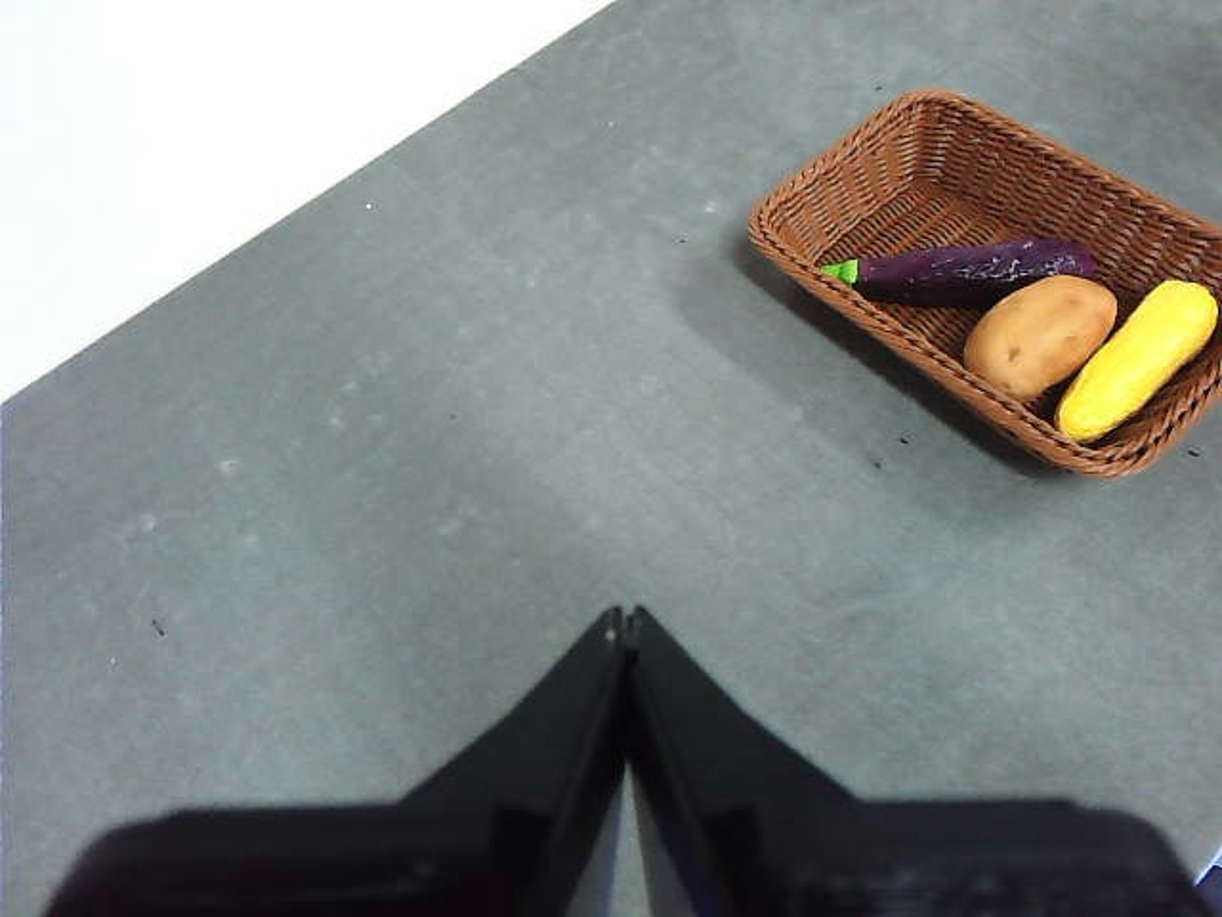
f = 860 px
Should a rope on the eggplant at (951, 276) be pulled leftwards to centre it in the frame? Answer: yes
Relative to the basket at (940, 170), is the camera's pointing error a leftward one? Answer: yes
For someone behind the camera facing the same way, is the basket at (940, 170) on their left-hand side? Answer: no
